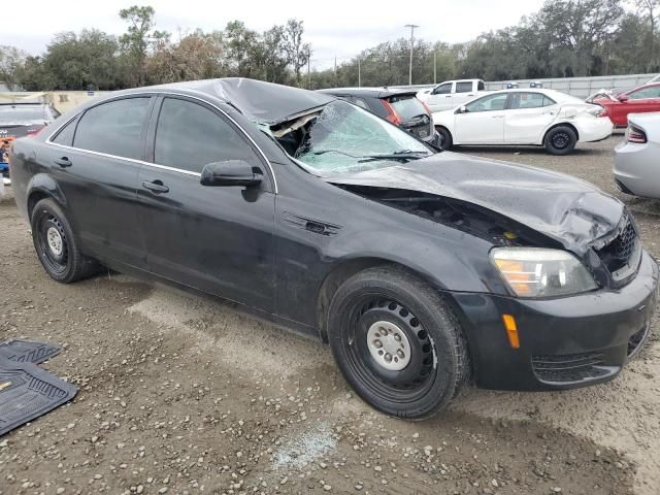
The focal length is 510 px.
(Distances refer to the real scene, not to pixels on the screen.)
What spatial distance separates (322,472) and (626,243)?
1.87 m

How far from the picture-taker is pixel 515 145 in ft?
37.3

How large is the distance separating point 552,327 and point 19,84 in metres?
63.1

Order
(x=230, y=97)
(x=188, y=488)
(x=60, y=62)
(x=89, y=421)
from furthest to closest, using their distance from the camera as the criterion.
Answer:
(x=60, y=62) → (x=230, y=97) → (x=89, y=421) → (x=188, y=488)

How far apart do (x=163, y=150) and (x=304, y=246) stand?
132cm

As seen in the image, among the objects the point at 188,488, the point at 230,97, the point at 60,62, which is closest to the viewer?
the point at 188,488

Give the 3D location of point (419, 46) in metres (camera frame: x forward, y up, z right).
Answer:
(65.12, 25.76, 11.46)

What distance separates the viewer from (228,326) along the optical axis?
356 cm

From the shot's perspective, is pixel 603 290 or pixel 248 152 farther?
pixel 248 152

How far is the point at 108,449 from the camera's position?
2.39m

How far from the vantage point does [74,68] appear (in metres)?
49.9

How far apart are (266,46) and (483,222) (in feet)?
173

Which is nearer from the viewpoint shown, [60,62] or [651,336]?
[651,336]

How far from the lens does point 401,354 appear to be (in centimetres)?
246

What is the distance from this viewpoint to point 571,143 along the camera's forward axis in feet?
35.3

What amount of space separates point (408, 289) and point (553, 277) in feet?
2.02

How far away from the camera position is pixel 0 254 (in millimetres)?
5219

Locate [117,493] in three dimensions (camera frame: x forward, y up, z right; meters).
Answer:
(2.13, -1.03, -0.89)

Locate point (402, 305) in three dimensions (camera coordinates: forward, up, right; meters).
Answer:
(2.37, -0.27, 0.34)

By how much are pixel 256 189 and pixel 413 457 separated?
62.1 inches

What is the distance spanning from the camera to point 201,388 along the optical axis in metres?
2.85

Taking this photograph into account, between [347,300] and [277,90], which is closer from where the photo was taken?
[347,300]

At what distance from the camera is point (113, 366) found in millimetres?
3088
